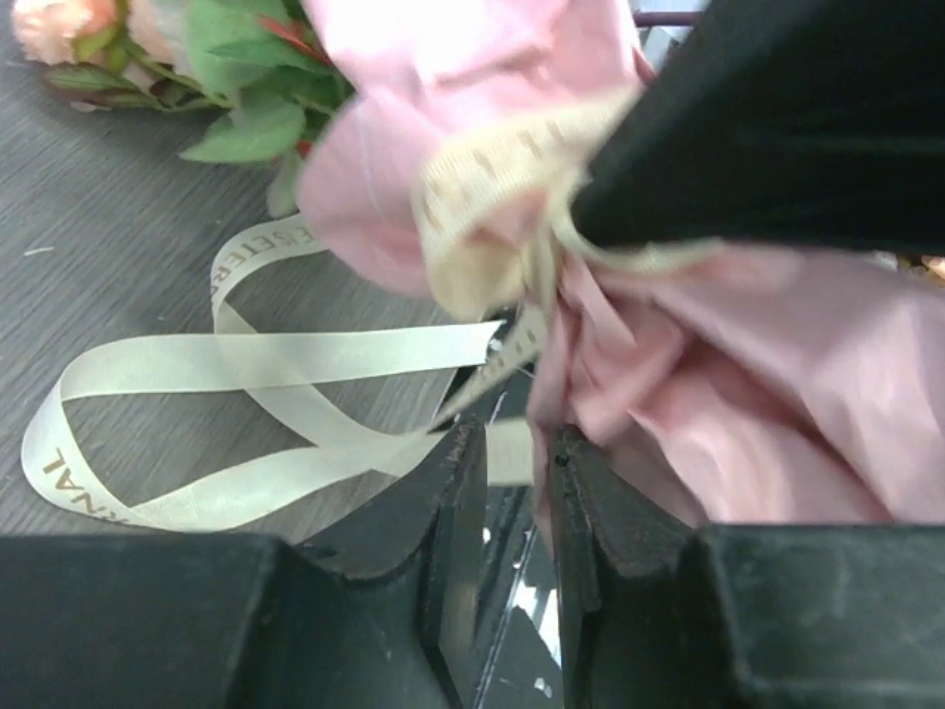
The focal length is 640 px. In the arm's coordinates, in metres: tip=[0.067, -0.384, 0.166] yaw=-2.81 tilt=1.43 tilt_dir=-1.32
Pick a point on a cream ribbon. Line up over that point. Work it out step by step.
Cream ribbon: at (519, 158)
Going straight down, the gripper lands at: (514, 435)
Gap right in the picture ≈ -0.020 m
Gap up in the picture ≈ 0.042 m
Picture right, in the arm's axes = (cos(yaw), sin(yaw)) = (cos(-2.81), sin(-2.81)) = (-0.946, -0.326)
Picture up, in the arm's axes = (-sin(yaw), cos(yaw)) = (0.326, -0.946)
Move = gap right * picture right + gap up * picture up = -0.020 * (-0.946, -0.326) + 0.042 * (0.326, -0.946) = (0.033, -0.033) m
Target = tip + move = (0.067, -0.384) + (0.033, -0.033) = (0.100, -0.417) m
Length of the move = sqrt(0.033^2 + (-0.033)^2) = 0.047 m
Lined up before moving (within 0.02 m)? 0.047 >= 0.02, so no
